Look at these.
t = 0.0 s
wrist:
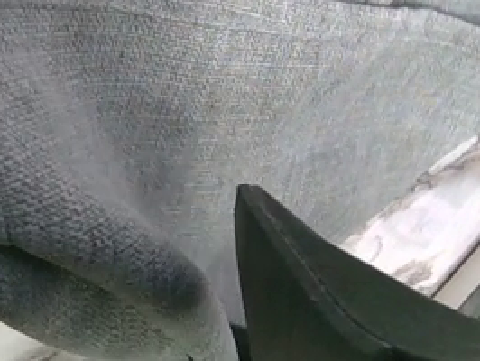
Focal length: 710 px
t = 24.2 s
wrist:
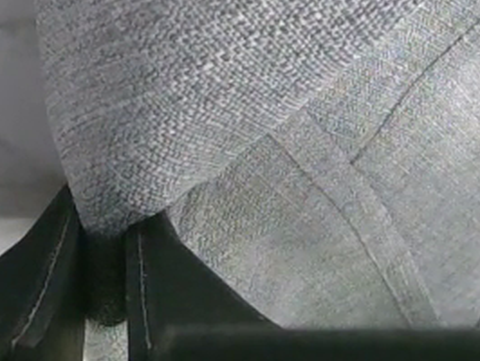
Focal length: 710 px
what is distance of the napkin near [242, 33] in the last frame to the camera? about 100 millimeters
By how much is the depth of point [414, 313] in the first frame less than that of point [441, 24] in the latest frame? 87 millimeters
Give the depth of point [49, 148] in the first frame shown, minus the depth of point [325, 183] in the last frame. -77 millimeters
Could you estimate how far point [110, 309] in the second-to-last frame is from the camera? about 132 millimeters
